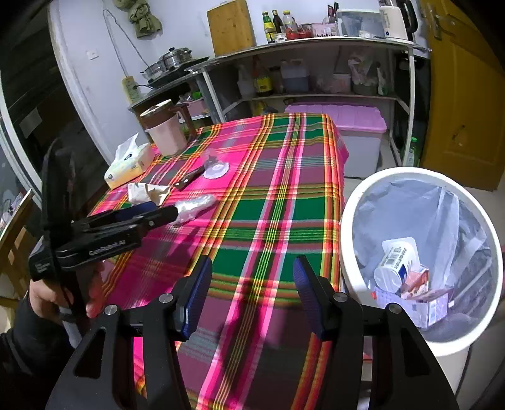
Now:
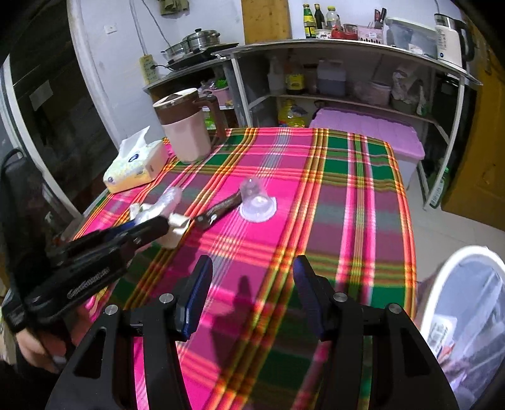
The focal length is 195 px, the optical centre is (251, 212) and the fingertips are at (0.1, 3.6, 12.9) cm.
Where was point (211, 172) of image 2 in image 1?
[187, 158]
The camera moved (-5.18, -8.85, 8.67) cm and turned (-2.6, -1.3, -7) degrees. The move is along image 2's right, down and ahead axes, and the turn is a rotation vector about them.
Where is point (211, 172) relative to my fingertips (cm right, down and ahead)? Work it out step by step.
Same point in image 1: (187, 158)
Lens distortion: too large to triangulate
Estimated depth ≈ 32.3 cm
Right of the camera ≈ -6.7 cm
Down from the camera ≈ -6.9 cm
Offset = (right, down, depth) − fingertips = (-6.7, -6.9, 32.3) − (0.1, 3.6, 12.9) = (-6.8, -10.5, 19.4) cm
Would the fingertips close on that exact spot? no
